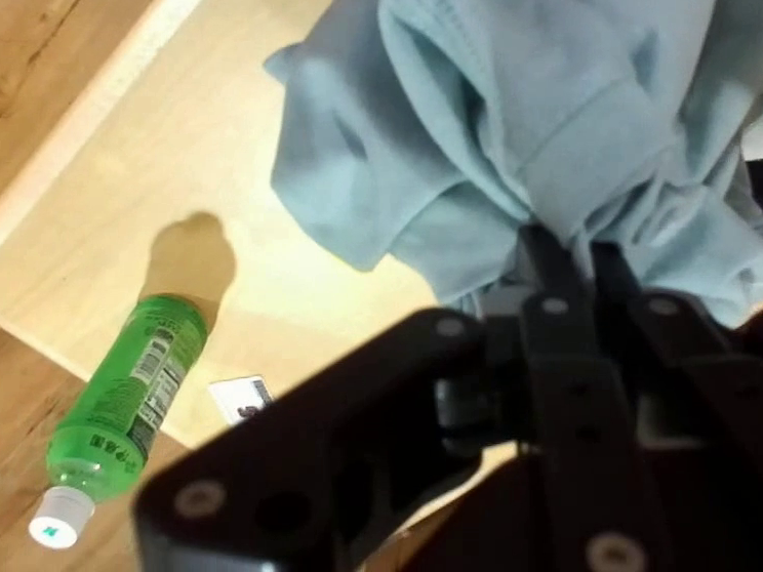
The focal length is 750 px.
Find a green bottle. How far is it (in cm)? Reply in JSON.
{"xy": [127, 404], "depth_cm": 53.6}
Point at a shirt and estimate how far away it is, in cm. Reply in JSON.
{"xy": [573, 70], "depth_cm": 15.6}
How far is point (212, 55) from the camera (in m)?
0.524
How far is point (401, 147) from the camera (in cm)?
17.2
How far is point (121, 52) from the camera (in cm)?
53.0
